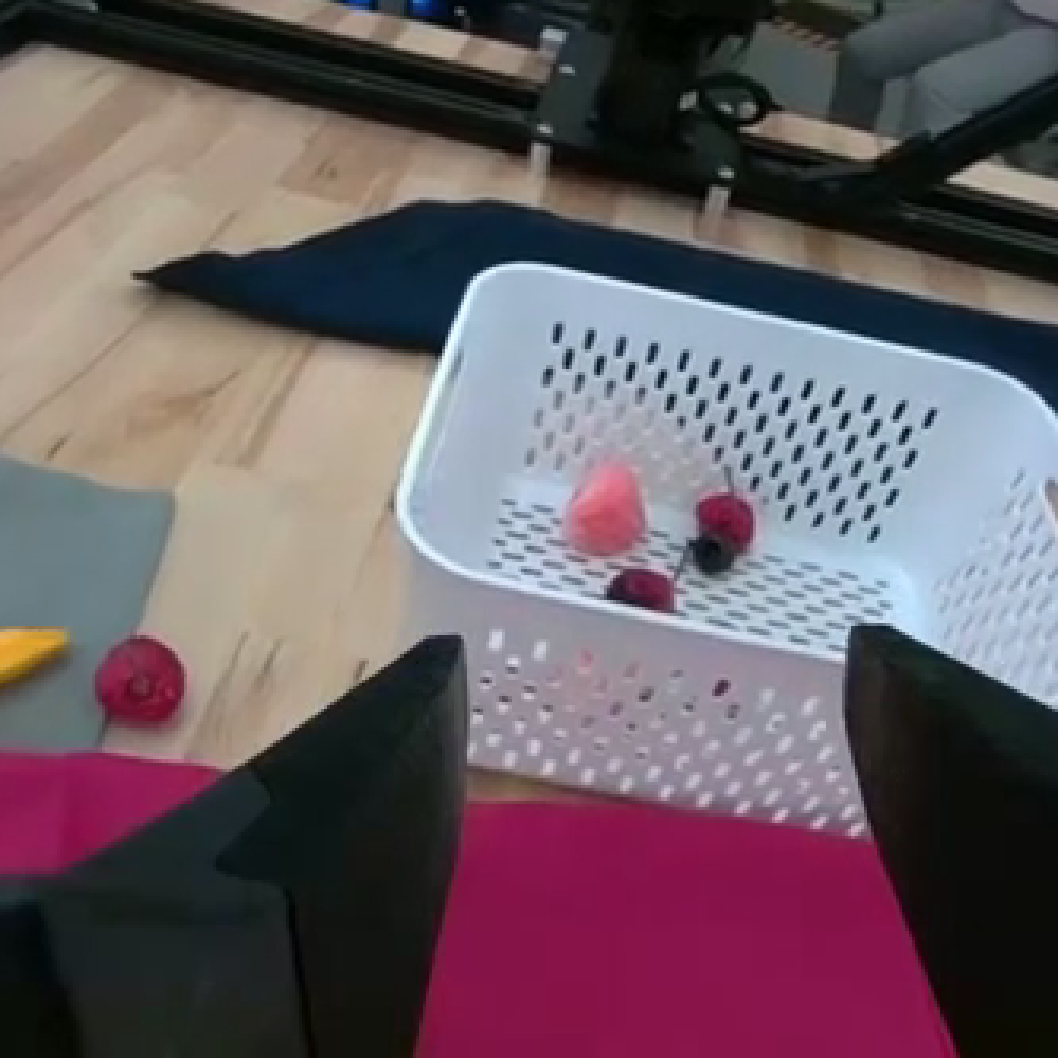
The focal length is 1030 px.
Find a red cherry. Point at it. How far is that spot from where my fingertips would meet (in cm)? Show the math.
Where the fingertips would meet: at (652, 677), depth: about 11.0 cm
Red cherry: at (138, 671), depth: about 27.9 cm
Forward = object depth - fingertip depth = 27.9 - 11.0 = 16.9 cm
Right of the fingertips: about -12.4 cm
Down from the fingertips: about 2.9 cm
Distance = sqrt(forward^2 + right^2 + down^2) = sqrt(16.9^2 + (-12.4)^2 + 2.9^2) = 21.2 cm
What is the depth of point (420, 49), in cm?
69.1
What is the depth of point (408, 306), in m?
0.449
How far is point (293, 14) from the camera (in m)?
0.688
